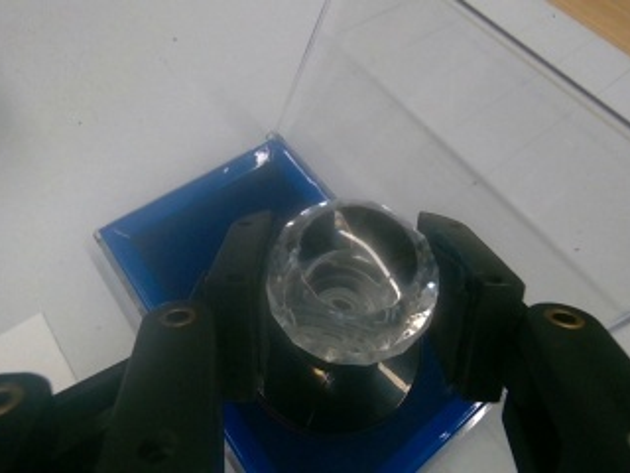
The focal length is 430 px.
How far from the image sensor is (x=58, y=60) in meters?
0.223

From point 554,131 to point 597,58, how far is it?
7.5cm

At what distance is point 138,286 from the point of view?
154 millimetres

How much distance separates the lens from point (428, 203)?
198mm

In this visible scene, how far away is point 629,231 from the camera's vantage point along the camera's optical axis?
0.657ft

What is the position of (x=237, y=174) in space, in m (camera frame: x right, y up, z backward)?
(-0.033, 0.026, -0.180)

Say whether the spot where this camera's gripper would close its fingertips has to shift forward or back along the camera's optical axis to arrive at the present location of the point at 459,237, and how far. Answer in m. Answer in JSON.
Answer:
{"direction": "back", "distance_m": 0.023}

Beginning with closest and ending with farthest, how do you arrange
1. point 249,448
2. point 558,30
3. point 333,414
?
point 333,414
point 249,448
point 558,30

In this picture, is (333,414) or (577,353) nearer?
(577,353)

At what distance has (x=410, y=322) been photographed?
3.12 inches

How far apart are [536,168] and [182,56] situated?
19.5 centimetres

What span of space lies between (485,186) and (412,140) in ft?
0.137

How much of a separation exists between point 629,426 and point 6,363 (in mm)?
180

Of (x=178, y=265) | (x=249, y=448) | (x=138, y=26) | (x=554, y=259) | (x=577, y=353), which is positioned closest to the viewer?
(x=577, y=353)

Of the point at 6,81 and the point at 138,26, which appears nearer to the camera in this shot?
the point at 6,81

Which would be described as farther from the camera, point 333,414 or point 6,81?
point 6,81

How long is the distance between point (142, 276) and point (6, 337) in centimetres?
5.5

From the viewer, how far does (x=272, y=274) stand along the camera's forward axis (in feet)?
0.276

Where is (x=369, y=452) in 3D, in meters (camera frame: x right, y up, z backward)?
(0.017, -0.067, -0.133)

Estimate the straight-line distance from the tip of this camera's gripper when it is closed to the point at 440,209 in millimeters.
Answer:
100

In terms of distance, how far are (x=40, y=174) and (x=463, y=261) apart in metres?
0.189

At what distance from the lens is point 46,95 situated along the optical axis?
0.691 feet

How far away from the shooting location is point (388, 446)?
0.135m

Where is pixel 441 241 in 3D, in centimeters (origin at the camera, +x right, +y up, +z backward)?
(2.7, -0.1, -9.0)

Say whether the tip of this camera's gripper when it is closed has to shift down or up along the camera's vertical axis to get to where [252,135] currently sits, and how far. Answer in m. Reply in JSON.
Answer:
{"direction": "up", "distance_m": 0.056}

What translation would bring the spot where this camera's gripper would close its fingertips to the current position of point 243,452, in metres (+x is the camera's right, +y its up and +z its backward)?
(-0.030, -0.060, -0.018)

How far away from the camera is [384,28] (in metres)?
0.257
